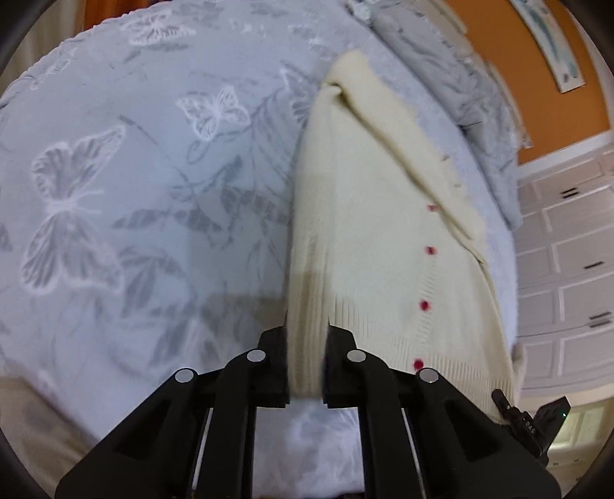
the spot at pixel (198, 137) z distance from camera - 16.1 cm
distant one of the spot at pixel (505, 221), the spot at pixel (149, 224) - the spot at pixel (505, 221)
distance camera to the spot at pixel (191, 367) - 12.9 cm
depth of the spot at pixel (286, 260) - 18.5 cm
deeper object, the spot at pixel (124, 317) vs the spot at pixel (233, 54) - the spot at pixel (233, 54)
